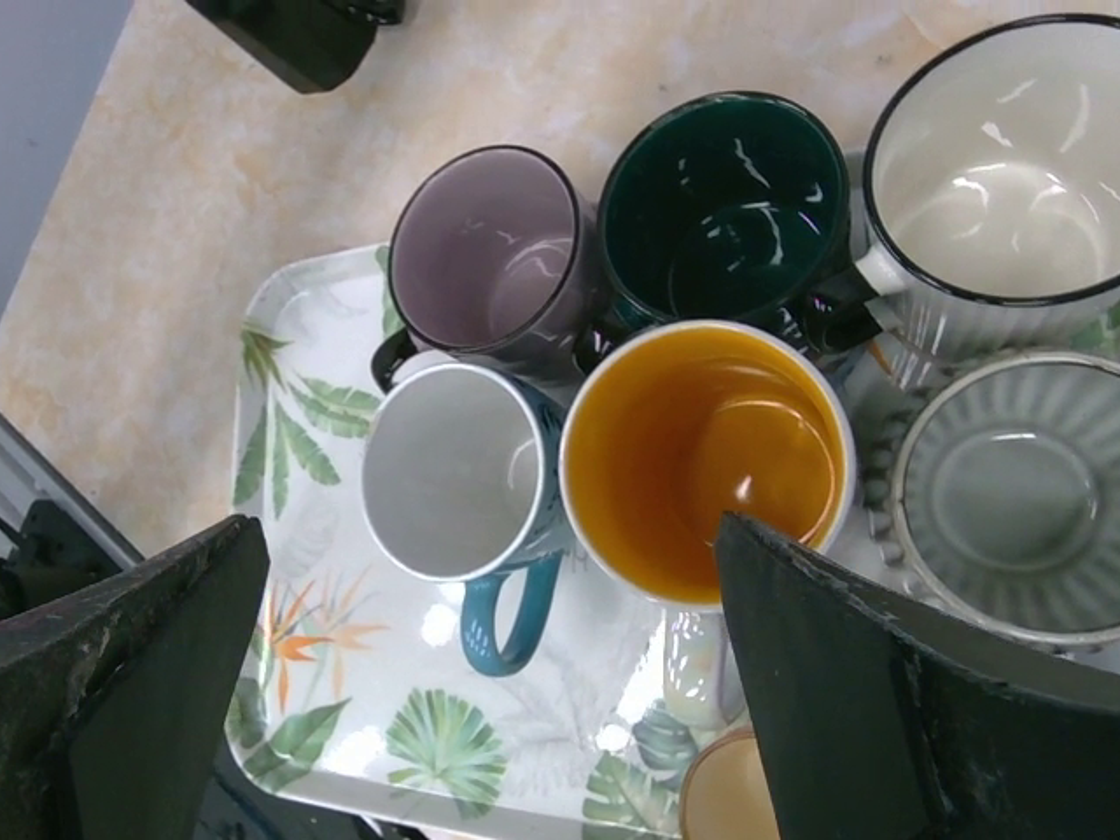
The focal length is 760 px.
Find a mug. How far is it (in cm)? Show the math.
Location: (464, 515)
Opposite edges: (457, 362), (475, 669)
Size in pixels = √((475 − 457)² + (669 − 362)²) = 308 px
True size ≈ 11.7 cm
Depth = focal length × true size ÷ size in pixels = 760 × 11.7 ÷ 308 = 28.9 cm
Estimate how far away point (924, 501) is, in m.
0.293
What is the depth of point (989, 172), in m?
0.298
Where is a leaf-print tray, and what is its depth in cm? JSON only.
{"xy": [538, 753], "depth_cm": 36.5}
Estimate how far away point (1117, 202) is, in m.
0.245
